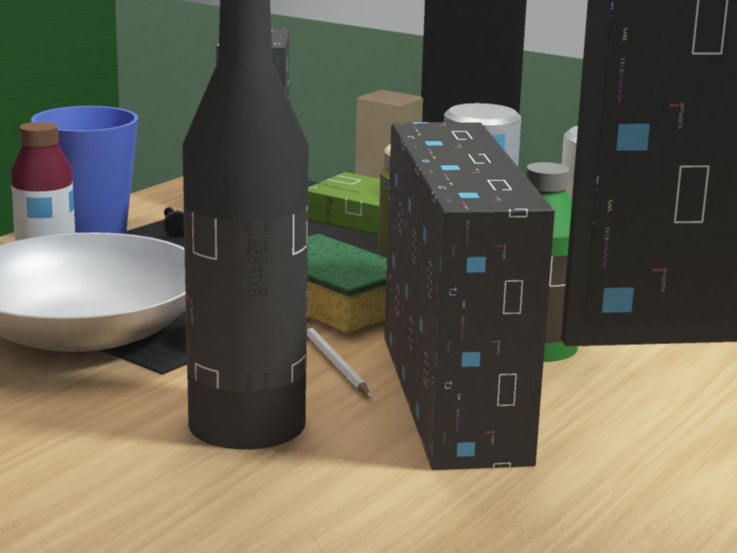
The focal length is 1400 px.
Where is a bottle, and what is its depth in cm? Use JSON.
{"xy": [42, 184], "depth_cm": 112.9}
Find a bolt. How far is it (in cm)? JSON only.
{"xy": [173, 222], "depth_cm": 124.3}
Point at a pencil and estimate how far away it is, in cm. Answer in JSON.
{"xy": [337, 361], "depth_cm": 99.2}
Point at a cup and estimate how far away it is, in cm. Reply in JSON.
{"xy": [97, 163], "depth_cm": 118.9}
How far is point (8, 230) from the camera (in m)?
3.11
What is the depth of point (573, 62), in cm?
582.2
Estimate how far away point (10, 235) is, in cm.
125.1
